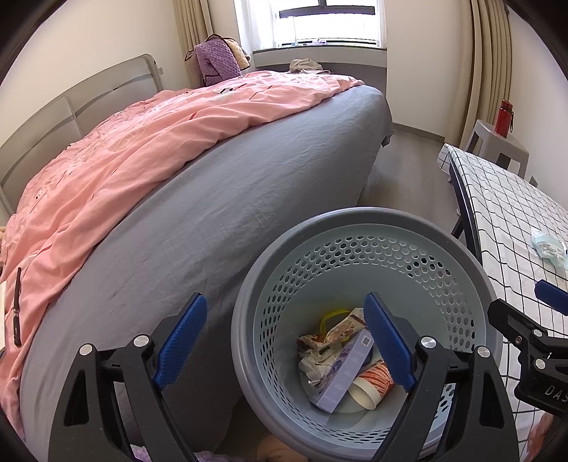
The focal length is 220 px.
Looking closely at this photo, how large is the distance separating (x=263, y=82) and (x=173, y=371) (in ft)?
3.118

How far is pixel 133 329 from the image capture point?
16.0 cm

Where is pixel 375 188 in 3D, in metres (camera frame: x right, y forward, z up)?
(0.472, 1.049, 0.281)

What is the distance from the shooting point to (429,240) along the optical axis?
8.68 inches

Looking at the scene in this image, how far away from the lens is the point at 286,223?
0.293m

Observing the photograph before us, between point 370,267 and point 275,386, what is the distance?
20.6 cm

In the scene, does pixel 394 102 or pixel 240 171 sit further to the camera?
pixel 394 102

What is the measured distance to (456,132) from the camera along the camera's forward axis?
3.792ft

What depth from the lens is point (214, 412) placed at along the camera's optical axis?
213 mm

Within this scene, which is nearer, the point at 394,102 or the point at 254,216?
the point at 254,216

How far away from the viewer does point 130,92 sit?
4.103ft

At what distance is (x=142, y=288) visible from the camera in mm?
187

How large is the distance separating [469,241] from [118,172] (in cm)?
54.8

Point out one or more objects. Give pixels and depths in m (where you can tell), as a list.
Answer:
- lilac box (346, 373): 0.286 m
- paper cup (373, 382): 0.269 m
- grey sheet (249, 185): 0.285 m
- pen (17, 313)
- grey perforated trash basket (355, 220): 0.249 m

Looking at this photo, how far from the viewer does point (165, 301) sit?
0.186 m

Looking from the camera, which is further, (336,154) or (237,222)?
(336,154)

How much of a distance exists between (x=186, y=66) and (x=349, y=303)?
264.9cm

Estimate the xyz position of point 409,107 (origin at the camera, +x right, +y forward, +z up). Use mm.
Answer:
(1062, 1381, 1156)
